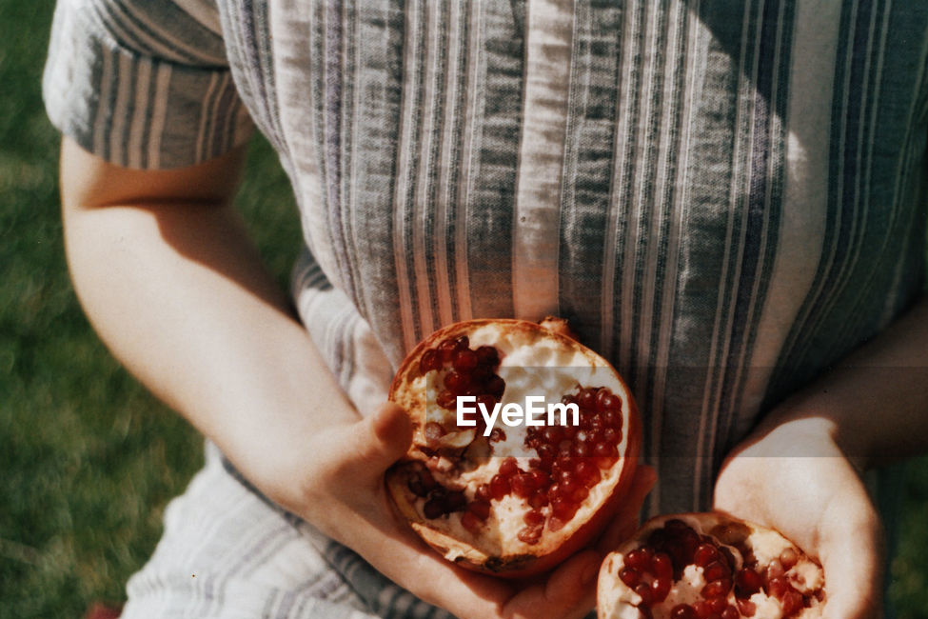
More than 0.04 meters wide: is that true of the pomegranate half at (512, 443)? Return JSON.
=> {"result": true}
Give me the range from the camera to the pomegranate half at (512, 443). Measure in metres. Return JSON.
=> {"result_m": 0.562}
